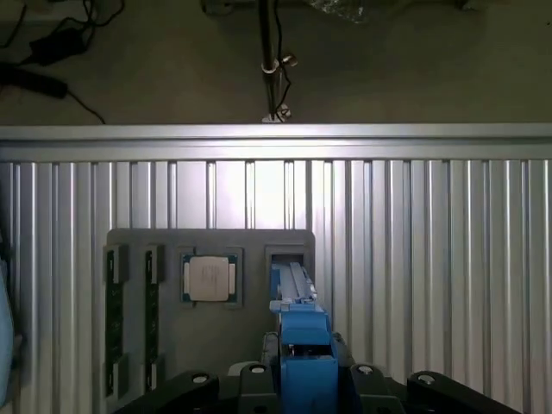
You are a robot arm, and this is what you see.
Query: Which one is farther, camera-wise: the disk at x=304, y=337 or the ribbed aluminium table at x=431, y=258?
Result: the ribbed aluminium table
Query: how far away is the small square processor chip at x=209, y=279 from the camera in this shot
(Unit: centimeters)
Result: around 31.7 cm
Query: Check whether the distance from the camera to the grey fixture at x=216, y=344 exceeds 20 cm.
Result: yep
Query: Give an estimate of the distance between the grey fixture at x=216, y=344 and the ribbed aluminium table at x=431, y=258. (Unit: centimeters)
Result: around 23.1 cm
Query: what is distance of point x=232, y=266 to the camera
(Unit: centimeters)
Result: around 31.8 cm
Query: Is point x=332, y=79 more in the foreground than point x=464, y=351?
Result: nope
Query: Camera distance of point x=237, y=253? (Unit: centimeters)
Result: around 32.3 cm
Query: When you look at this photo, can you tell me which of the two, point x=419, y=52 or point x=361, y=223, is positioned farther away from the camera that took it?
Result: point x=419, y=52
